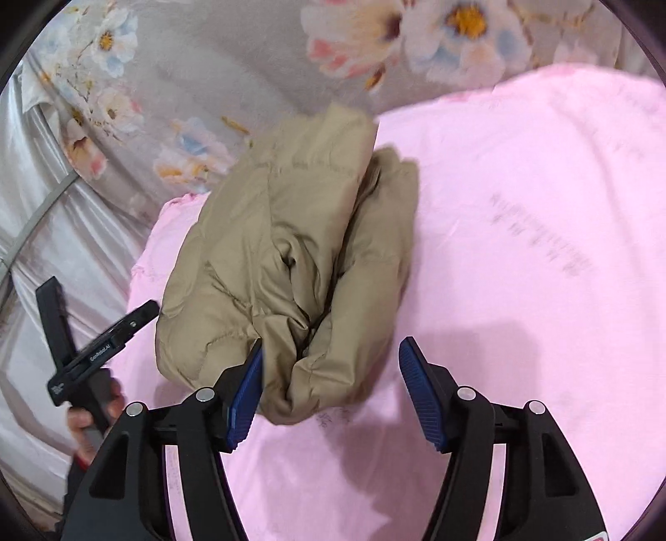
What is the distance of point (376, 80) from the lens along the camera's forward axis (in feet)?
1.10

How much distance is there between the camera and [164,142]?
434 mm

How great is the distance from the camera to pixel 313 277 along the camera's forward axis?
0.486 feet

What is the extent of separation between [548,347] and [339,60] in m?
0.46

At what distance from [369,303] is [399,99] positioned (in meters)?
0.41

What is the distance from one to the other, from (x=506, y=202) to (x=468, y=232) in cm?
5.3

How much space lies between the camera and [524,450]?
0.05 m

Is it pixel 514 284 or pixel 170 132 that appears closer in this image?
pixel 514 284

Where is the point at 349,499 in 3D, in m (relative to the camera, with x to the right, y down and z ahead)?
(0.010, 0.133, 0.114)

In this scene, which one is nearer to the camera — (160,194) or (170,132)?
(170,132)

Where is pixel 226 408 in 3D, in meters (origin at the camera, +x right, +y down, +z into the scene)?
(-0.033, 0.040, 0.068)

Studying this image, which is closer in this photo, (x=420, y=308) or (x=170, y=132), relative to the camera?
(x=420, y=308)

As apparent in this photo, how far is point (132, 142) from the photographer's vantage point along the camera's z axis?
41.8 cm

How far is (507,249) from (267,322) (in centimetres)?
17.9

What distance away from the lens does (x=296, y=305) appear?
145 mm

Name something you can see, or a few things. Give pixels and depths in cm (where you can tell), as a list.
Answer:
- pink sheet (520, 229): 16.9 cm
- silvery cloth (50, 250)
- jacket (291, 250): 15.0 cm

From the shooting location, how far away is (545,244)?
5.90 inches

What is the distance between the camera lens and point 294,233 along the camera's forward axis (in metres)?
0.15
